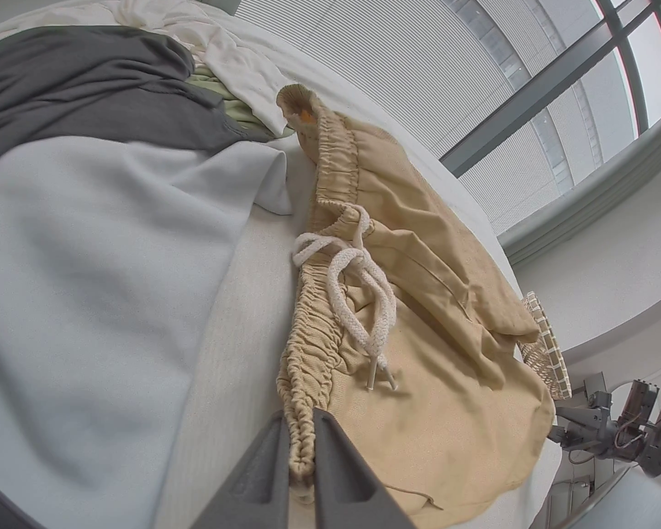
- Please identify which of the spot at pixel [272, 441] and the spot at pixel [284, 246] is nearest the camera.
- The spot at pixel [272, 441] sits closer.
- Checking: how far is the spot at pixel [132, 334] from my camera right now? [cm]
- Roughly 6.7 cm.
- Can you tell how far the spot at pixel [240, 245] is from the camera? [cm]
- It's about 13.5 cm away.
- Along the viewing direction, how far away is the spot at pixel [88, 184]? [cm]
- It's 6.5 cm away.
